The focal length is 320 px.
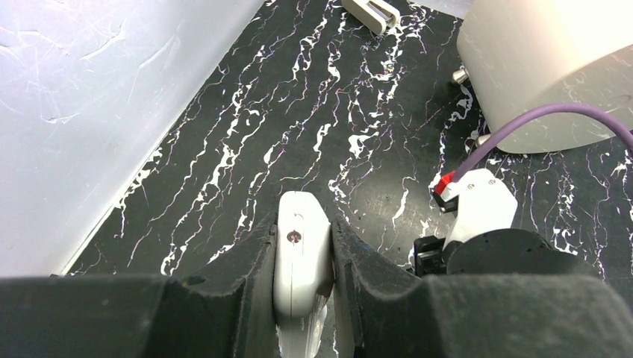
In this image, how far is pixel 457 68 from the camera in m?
0.552

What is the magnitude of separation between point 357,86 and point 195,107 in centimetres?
25.6

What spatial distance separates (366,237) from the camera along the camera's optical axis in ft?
1.381

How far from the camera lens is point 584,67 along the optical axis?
295 millimetres

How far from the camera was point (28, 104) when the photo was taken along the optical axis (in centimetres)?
29.1

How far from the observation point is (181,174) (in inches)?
17.41

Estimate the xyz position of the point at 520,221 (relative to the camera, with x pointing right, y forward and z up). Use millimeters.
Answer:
(290, 442, -55)

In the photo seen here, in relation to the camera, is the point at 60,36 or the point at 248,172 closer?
the point at 60,36

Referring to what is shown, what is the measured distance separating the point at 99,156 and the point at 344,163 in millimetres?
316

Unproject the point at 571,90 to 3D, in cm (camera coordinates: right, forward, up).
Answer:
(26.7, 32.7, 9.4)

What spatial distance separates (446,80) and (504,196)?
1.116 feet

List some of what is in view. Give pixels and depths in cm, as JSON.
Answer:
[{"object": "white remote control", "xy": [298, 272], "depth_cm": 10.7}]

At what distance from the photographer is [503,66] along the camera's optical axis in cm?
37.3

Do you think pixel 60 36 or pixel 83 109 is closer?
pixel 60 36

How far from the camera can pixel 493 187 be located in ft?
0.873

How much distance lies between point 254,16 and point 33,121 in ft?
1.306

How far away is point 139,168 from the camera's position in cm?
44.3

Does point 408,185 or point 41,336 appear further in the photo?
point 408,185
